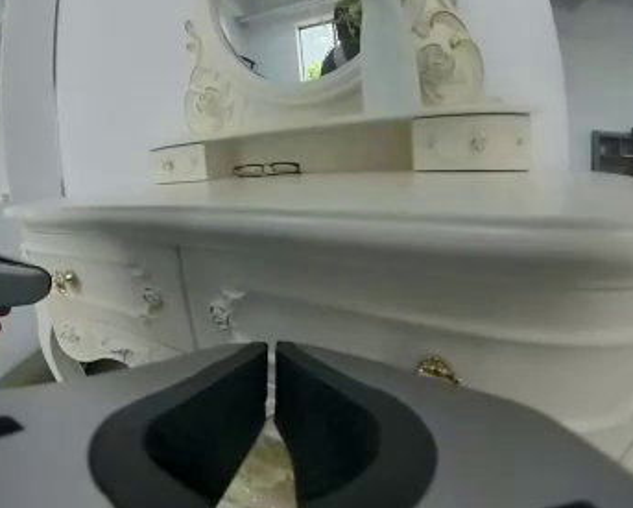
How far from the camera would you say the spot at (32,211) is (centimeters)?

Approx. 27 centimeters.

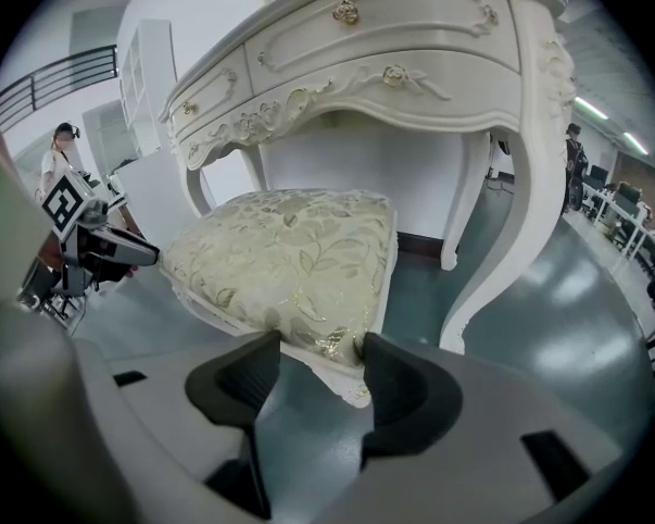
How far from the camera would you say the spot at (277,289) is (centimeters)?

Approx. 10 centimeters.

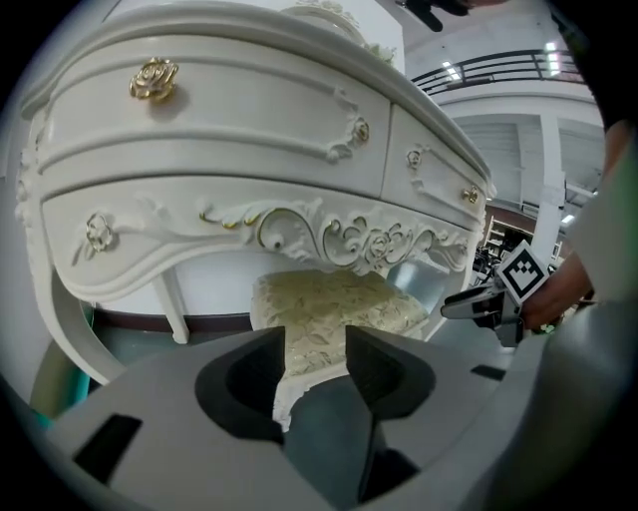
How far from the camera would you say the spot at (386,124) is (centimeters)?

Approx. 11 centimeters.

